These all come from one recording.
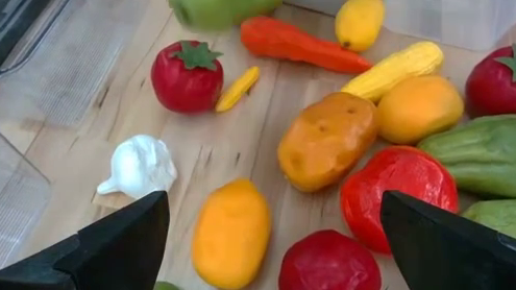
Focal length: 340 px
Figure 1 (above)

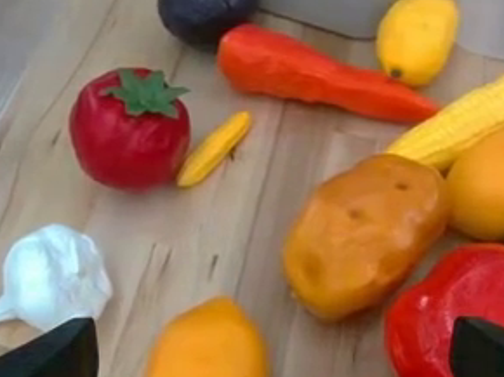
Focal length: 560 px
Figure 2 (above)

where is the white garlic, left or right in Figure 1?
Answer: left
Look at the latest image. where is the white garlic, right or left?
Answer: left
